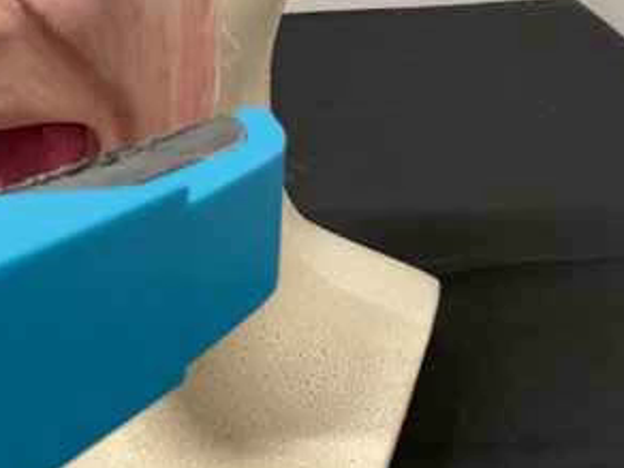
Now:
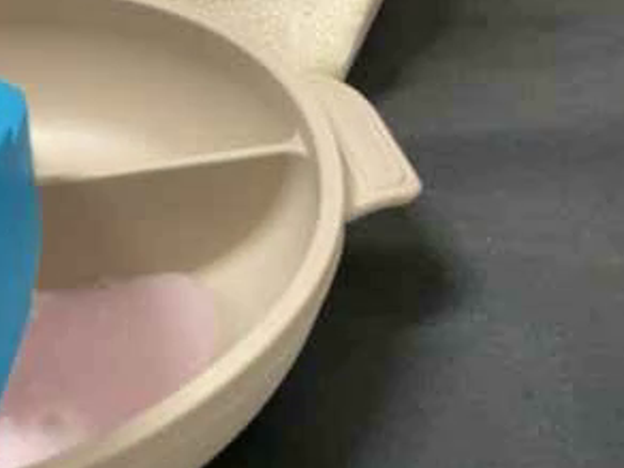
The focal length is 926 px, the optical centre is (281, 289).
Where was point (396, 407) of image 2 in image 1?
out of view
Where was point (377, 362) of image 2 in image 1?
out of view
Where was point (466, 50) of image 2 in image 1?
out of view
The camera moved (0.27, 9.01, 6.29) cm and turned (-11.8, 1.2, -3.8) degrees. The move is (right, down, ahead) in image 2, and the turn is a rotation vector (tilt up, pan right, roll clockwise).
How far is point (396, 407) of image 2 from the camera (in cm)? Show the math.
Match in image 1: out of view, so can't triangulate
Depth by eye ≈ 22.5 cm
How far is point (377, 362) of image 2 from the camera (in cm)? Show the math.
Match in image 1: out of view, so can't triangulate
Depth by eye ≈ 23.4 cm
